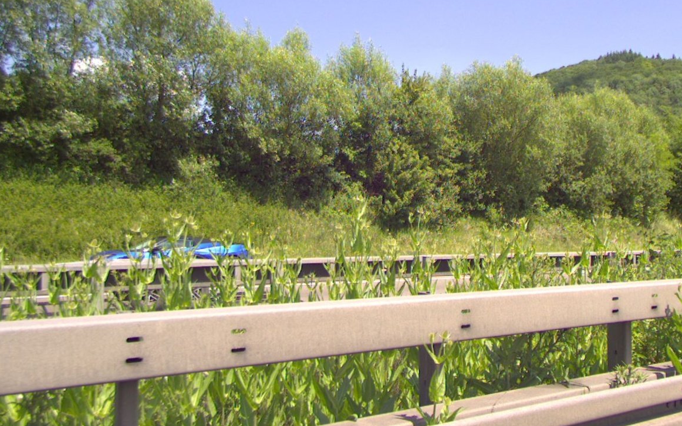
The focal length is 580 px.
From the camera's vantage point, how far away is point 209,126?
2945cm

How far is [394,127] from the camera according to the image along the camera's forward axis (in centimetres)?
3226

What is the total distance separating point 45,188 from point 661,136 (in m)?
44.1

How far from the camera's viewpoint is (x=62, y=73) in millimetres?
22528

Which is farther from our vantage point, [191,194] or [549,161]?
[549,161]

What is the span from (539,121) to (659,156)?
16.2 meters

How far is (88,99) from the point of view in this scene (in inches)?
909

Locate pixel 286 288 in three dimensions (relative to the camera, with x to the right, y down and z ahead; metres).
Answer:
(-0.38, 0.51, 4.09)

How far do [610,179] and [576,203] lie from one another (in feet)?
16.8

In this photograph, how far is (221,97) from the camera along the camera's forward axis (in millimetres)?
29199

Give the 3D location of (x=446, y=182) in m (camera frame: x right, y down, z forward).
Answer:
(5.72, -1.59, 31.27)

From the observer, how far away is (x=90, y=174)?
23.9m

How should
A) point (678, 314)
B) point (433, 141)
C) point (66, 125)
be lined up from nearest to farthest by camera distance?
point (678, 314), point (66, 125), point (433, 141)

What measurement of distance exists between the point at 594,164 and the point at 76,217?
104ft

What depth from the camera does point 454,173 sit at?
32136 mm

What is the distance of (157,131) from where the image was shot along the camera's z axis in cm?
2748

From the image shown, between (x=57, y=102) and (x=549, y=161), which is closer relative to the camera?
(x=57, y=102)

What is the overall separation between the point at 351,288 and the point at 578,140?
38000mm

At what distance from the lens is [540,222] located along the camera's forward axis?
35631 mm

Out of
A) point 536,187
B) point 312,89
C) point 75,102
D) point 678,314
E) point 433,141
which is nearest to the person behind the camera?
point 678,314

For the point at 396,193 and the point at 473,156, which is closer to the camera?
the point at 396,193

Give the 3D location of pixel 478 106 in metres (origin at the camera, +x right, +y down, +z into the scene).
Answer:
(7.88, -5.84, 32.93)

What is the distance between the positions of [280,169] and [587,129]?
2370cm
